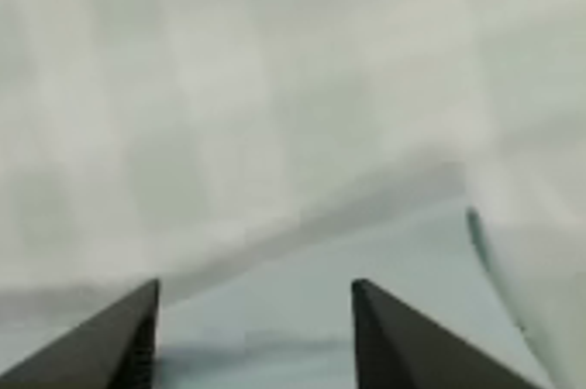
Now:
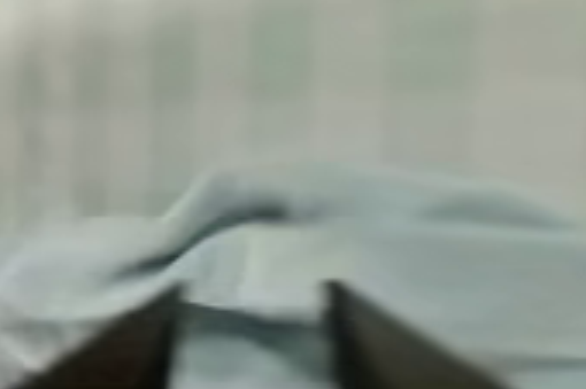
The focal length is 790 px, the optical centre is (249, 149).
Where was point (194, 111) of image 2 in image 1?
out of view
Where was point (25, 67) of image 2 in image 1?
out of view
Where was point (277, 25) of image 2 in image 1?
out of view
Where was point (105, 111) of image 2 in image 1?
out of view
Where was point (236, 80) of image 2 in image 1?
out of view
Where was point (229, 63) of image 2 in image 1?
out of view
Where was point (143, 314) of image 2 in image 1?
on the gripper
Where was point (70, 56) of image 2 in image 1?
out of view
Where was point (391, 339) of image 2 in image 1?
on the gripper
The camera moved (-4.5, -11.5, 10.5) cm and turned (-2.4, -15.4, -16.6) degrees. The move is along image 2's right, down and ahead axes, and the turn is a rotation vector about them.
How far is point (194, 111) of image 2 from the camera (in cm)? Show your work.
In image 1: out of view, so can't triangulate
Estimated depth ≈ 38.8 cm
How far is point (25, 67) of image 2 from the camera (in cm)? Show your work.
In image 1: out of view, so can't triangulate
Estimated depth ≈ 53.0 cm
